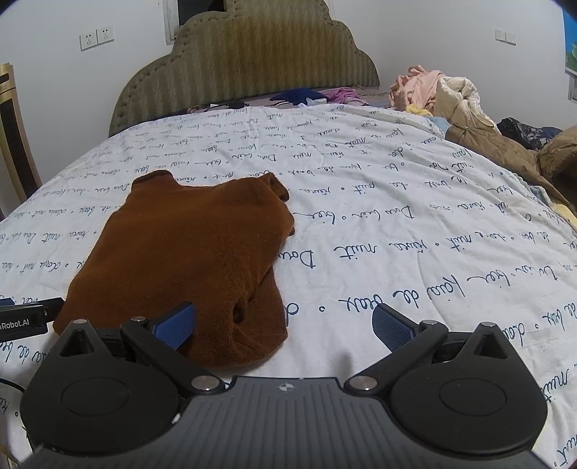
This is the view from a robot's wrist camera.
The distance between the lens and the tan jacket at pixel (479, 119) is 60.5 cm.
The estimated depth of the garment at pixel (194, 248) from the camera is 18.0 cm.
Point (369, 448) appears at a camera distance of 3.7 cm.
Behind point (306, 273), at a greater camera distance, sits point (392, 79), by 162.1 cm.
